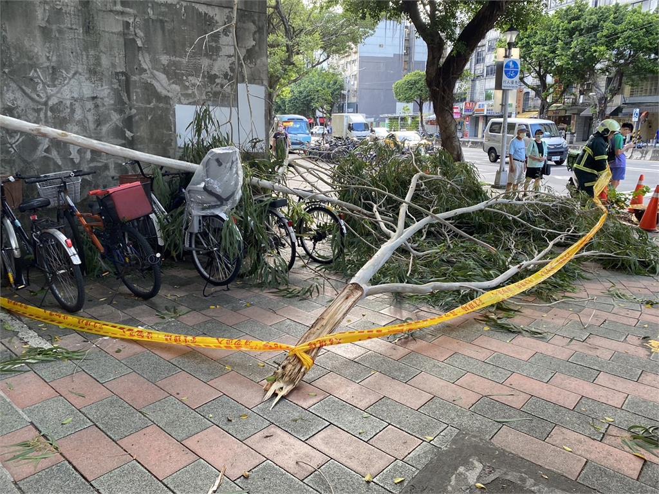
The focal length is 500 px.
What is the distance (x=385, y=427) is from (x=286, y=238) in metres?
2.81

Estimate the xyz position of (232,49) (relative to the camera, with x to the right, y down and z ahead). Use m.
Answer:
(-1.17, -2.36, 5.94)

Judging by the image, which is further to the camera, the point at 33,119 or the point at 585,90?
the point at 585,90

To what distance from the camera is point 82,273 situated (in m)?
4.97

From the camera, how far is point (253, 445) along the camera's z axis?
2473 mm

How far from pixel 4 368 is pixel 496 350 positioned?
10.8 ft

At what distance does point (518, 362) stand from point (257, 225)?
2574 mm

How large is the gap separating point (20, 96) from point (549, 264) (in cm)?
549

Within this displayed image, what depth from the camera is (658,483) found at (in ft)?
7.38

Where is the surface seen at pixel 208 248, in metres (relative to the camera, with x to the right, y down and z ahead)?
(-1.14, 0.02, 4.68)

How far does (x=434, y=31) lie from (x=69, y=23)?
8.06m

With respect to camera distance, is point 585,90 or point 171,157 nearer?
point 171,157

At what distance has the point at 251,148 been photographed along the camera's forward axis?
19.7 feet

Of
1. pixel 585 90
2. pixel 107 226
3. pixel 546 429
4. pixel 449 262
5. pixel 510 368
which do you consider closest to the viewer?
pixel 546 429

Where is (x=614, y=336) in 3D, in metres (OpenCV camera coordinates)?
(2.21, 0.69, 3.85)

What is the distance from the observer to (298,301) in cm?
452

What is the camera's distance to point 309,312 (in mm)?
4250

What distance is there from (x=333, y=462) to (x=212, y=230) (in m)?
2.85

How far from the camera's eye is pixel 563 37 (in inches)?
1236

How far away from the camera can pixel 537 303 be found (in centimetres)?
455

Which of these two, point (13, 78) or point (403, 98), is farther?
point (403, 98)

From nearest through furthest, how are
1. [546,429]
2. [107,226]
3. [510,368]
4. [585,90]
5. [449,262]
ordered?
1. [546,429]
2. [510,368]
3. [107,226]
4. [449,262]
5. [585,90]

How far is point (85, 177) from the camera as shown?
5.26 metres
